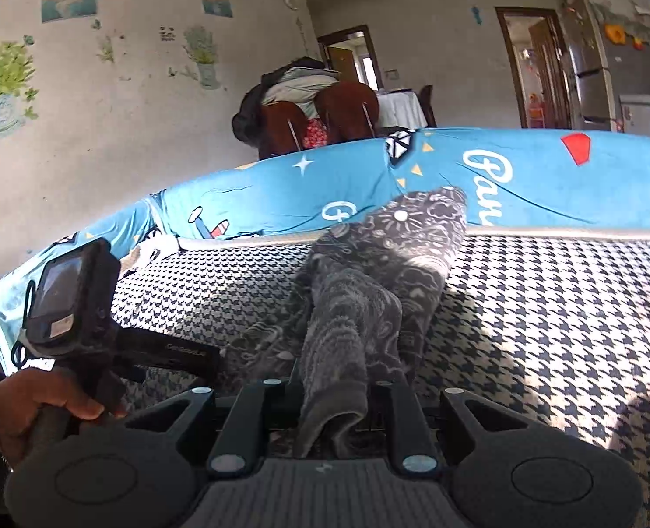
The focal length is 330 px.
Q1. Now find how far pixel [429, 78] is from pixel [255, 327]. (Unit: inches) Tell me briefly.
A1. 165.7 in or so.

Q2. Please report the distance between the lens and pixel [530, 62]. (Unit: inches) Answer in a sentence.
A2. It's roughly 130.7 in from the lens.

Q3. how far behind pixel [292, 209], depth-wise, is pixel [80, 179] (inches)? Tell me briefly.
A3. Around 12.4 in, I think.

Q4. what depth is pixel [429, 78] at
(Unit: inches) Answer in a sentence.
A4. The depth is 138.2 in.

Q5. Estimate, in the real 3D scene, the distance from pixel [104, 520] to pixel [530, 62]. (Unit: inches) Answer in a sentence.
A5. The distance is about 211.0 in.

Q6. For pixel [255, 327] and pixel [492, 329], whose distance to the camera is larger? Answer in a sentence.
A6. Pixel [255, 327] is more distant.

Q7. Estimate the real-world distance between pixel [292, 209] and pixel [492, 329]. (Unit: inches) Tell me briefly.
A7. About 19.3 in.

